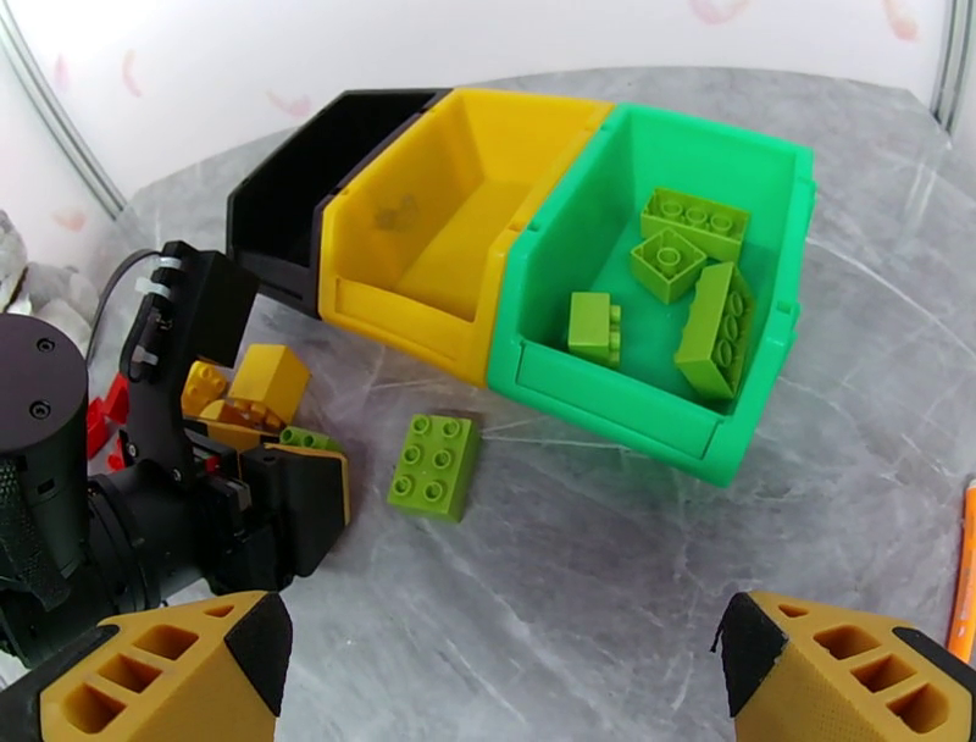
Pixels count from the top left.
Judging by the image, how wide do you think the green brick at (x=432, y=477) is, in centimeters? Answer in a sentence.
Width-wise, the green brick at (x=432, y=477) comes in at 3.4 centimeters.
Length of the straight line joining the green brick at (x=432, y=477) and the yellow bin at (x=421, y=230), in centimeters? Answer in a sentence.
The real-world distance between the green brick at (x=432, y=477) and the yellow bin at (x=421, y=230) is approximately 17.4 centimeters.
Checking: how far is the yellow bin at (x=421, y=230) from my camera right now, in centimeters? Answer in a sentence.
The camera sees the yellow bin at (x=421, y=230) at a depth of 33.2 centimeters.
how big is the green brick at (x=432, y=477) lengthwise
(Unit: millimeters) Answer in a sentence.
The span of the green brick at (x=432, y=477) along its longest direction is 48 millimeters.
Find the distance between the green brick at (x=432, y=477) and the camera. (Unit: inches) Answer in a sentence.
Along the camera's viewing axis, the green brick at (x=432, y=477) is 9.3 inches out.
